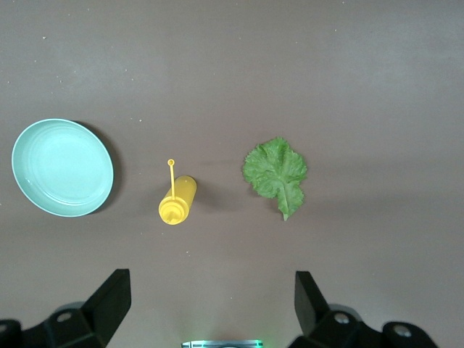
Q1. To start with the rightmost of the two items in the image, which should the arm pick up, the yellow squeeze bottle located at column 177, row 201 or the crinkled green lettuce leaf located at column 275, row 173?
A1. The crinkled green lettuce leaf.

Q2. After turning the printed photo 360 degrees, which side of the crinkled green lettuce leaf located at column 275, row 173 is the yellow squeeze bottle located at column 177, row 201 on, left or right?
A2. Left.

